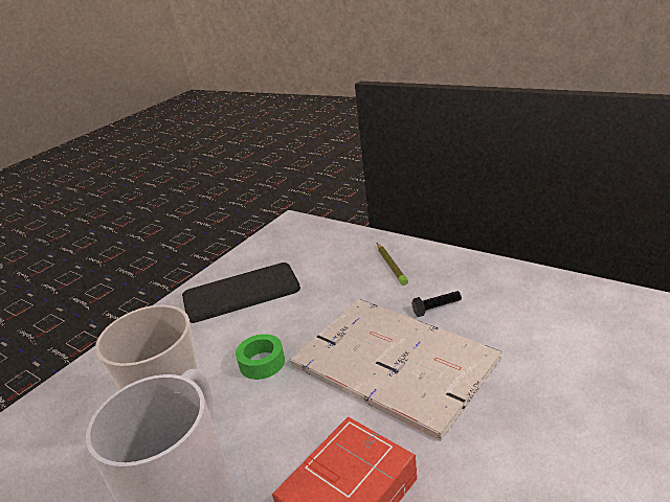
straight-line distance the spot at (201, 349) to the bolt at (433, 302) ... 263 mm
Euclidean distance the phone at (240, 292) to the book at (399, 365) ... 240 mm
deeper object, the phone at (240, 292) vs the book at (399, 365) ... the phone
the bolt at (433, 302) z distance from camera ... 613 mm
